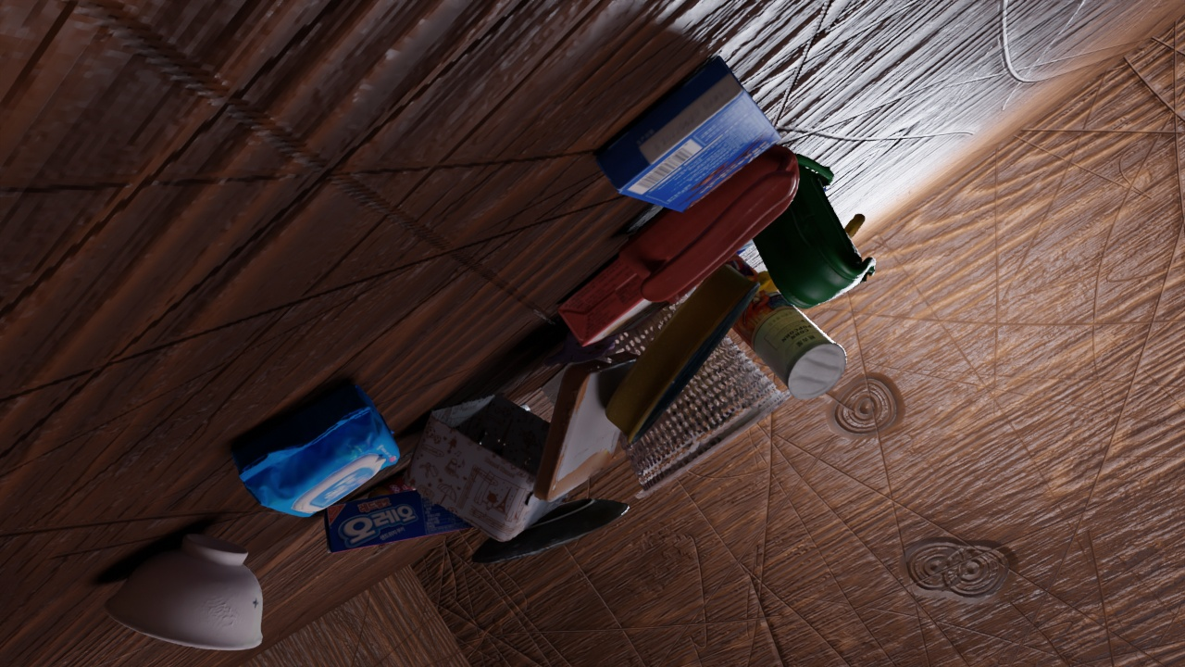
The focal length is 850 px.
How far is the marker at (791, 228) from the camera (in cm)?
102.8
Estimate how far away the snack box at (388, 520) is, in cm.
97.3
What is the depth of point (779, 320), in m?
0.93
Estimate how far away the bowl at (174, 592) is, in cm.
66.4
